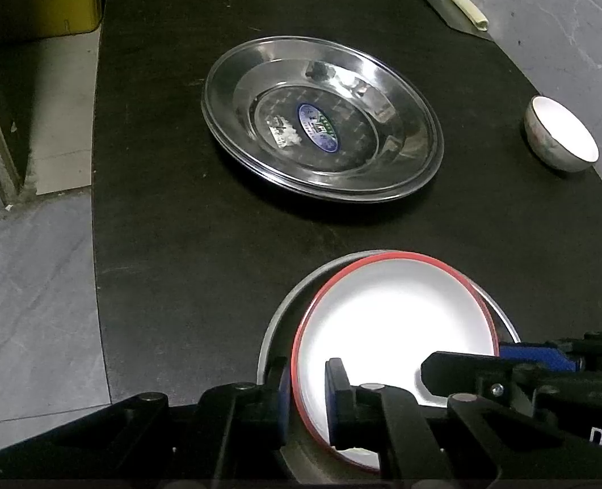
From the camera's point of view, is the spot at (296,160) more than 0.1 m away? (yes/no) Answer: yes
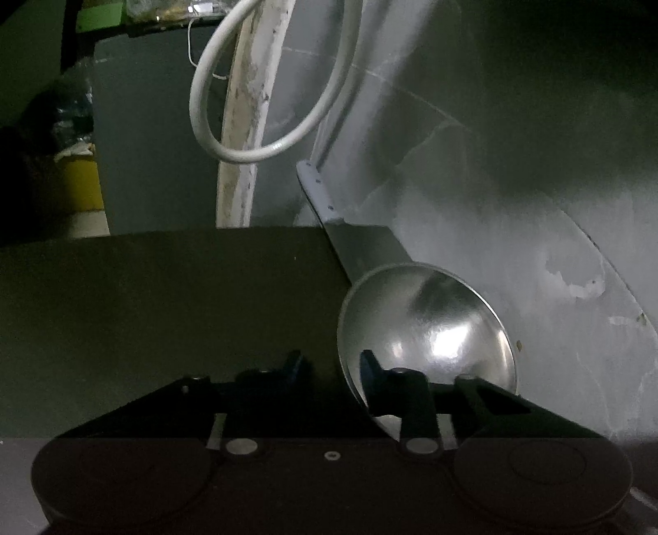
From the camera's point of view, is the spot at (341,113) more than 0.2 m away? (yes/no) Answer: yes
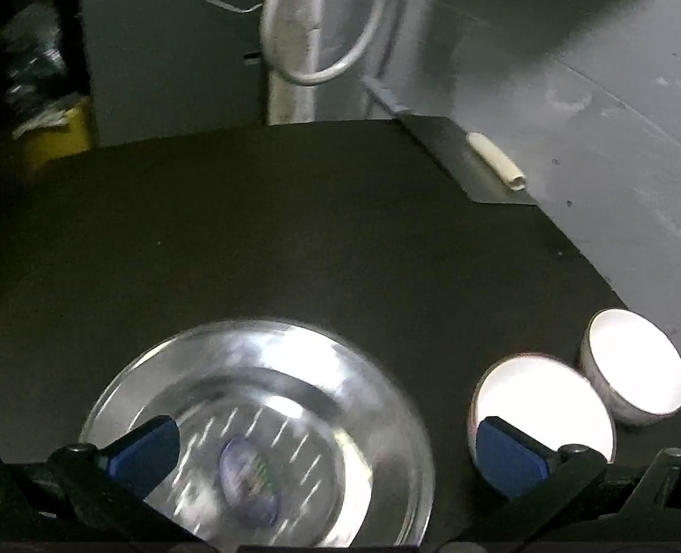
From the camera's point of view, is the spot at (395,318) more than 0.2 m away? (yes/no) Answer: yes
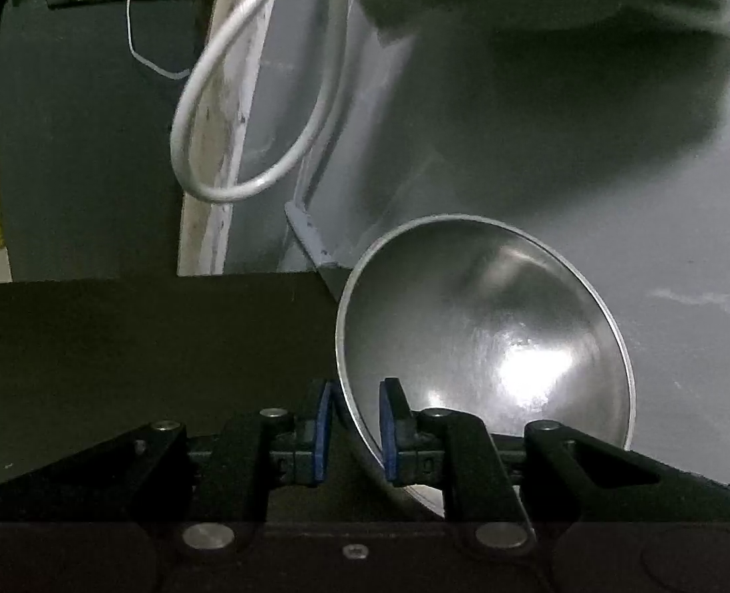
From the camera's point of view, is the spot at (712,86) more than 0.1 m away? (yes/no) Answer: yes
